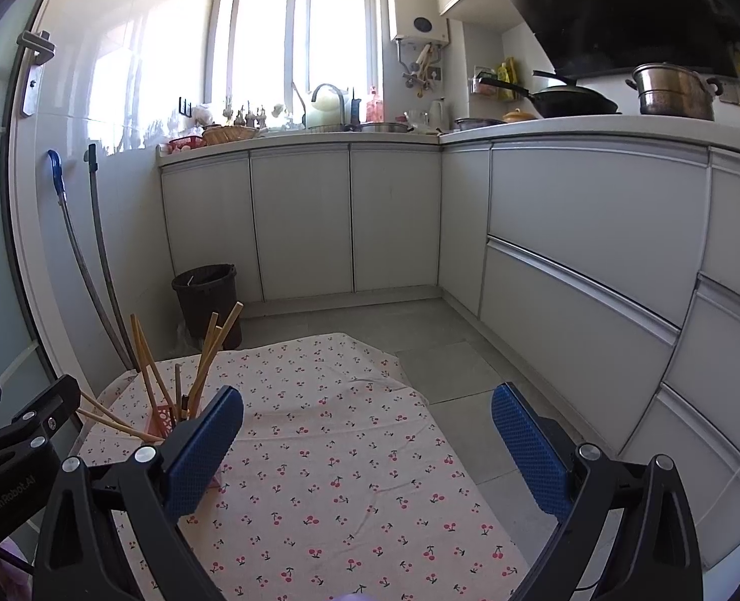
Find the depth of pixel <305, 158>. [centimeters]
112.2 centimeters
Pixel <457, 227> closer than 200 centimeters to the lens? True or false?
true
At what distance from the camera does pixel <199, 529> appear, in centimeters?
25.1 centimeters
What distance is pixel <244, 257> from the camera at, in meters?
1.221 meters
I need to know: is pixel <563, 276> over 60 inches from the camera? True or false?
false
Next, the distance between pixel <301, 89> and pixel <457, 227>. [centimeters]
127.5 centimeters
